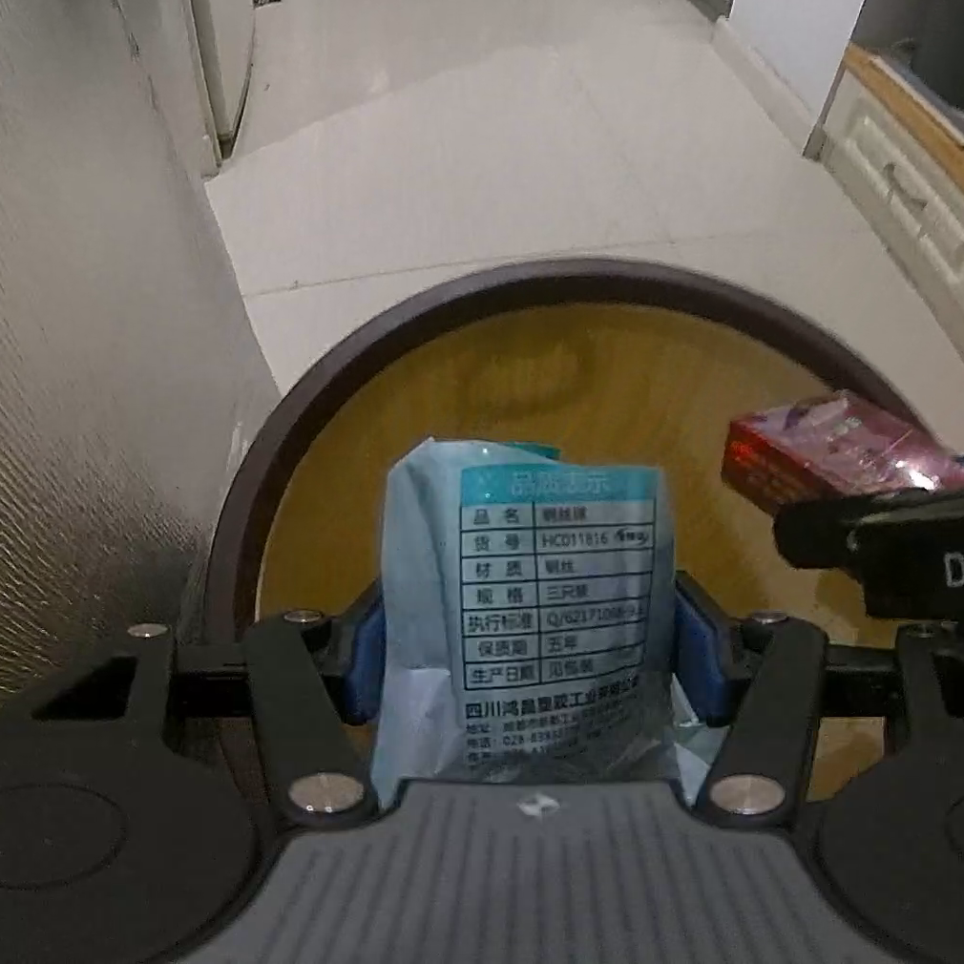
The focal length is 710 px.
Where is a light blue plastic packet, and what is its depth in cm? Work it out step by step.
Pixel: (525, 569)
Edges: (385, 621), (673, 619)
Span in pixels = √((673 - 385)² + (621 - 619)²) = 288 px
Actual span ≈ 4.9 cm
Distance = focal length × actual span / span in pixels = 710 × 4.9 / 288 = 12.1 cm
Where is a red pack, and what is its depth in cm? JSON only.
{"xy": [832, 445], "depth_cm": 18.8}
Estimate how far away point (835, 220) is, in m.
1.150
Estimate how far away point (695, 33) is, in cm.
151.7
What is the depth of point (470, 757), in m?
0.104
